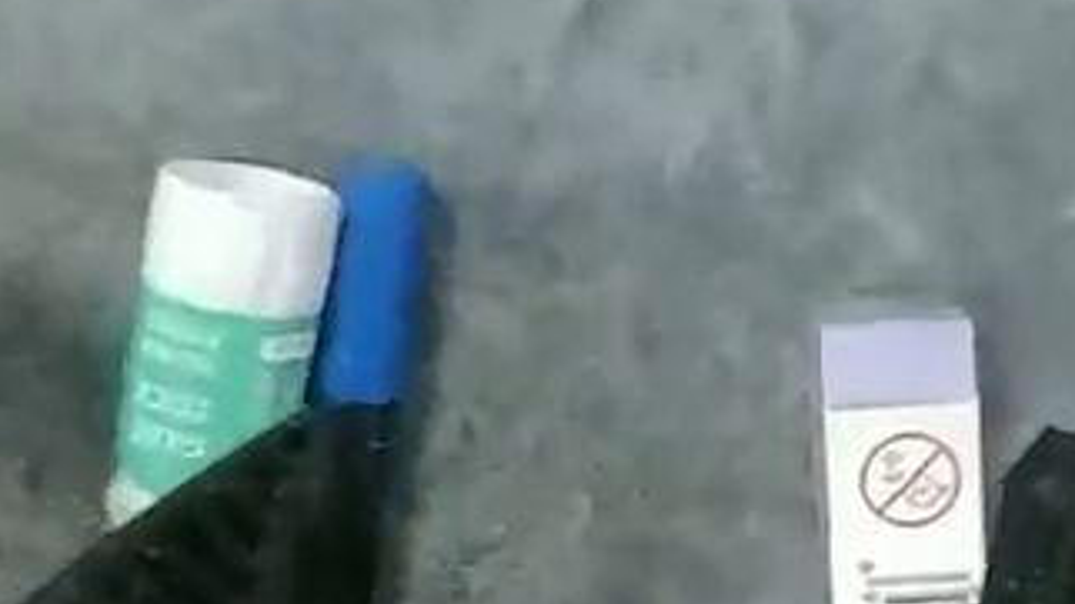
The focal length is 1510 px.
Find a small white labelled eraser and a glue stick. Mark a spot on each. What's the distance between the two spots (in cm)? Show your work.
Small white labelled eraser: at (903, 572), depth ≈ 15.4 cm
Glue stick: at (218, 328), depth ≈ 15.4 cm
Gap in the image plane ≈ 7.4 cm
Depth gap = 15.4 - 15.4 = 0.0 cm
Straight-line distance = sqrt(gap in the image plane^2 + depth gap^2) = sqrt(7.4^2 + 0.0^2) = 7.4 cm
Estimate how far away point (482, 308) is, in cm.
16.9
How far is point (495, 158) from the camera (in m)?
0.166
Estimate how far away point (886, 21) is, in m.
0.158
